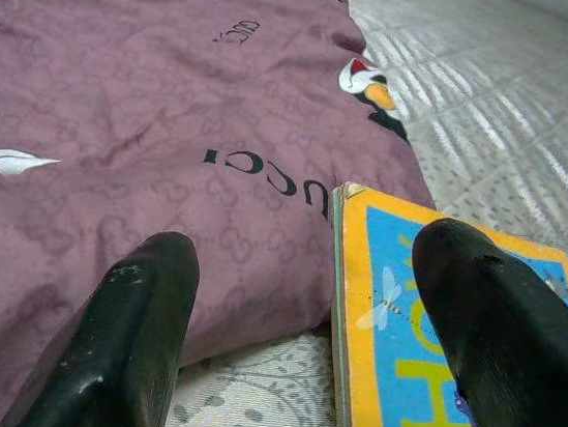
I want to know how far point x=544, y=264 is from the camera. Approximately 28.8 cm
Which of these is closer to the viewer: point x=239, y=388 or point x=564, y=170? Point x=239, y=388
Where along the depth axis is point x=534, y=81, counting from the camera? Approximately 71.6 cm
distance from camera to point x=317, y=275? Approximately 20.2 cm
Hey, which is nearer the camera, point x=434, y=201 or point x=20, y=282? Point x=20, y=282
